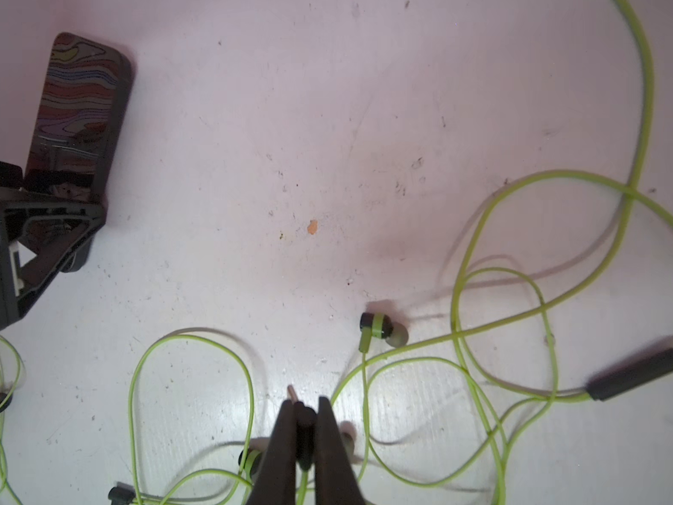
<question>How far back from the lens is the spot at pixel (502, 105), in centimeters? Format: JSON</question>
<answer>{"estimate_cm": 14.7}</answer>
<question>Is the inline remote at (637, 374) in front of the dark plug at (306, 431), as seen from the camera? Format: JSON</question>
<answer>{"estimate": false}</answer>
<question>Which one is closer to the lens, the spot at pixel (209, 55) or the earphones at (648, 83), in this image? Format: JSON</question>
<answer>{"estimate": "earphones at (648, 83)"}</answer>
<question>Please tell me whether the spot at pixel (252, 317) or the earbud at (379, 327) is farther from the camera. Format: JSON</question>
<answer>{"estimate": "spot at pixel (252, 317)"}</answer>
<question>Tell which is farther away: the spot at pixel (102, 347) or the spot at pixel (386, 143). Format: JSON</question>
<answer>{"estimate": "spot at pixel (102, 347)"}</answer>
